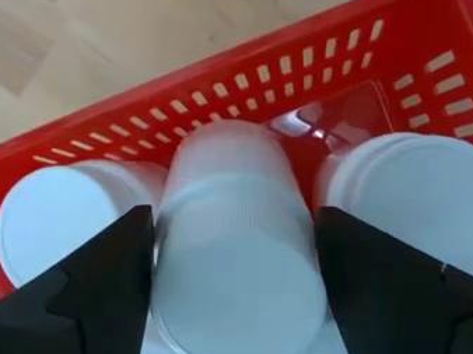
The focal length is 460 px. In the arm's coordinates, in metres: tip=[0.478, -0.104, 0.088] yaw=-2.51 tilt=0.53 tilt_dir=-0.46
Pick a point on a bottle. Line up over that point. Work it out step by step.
Bottle: pixel (237, 258)
Going straight down, the gripper lands at: (237, 226)
Error right in the picture ≈ 0.004 m
Error up in the picture ≈ -0.005 m
Picture right, in the arm's axes = (cos(yaw), sin(yaw)) = (cos(-2.51), sin(-2.51)) = (-0.807, -0.590)
Picture up, in the arm's axes = (-sin(yaw), cos(yaw)) = (0.590, -0.807)
Move = error right * picture right + error up * picture up = 0.004 * (-0.807, -0.590) + (-0.005) * (0.590, -0.807) = (-0.006, 0.002) m
New position = tip + move = (0.478, -0.104) + (-0.006, 0.002) = (0.472, -0.102) m
Length of the move = sqrt((-0.006)^2 + 0.002^2) = 0.006 m
Lined up before moving (within 0.02 m)? 0.006 < 0.02, so yes
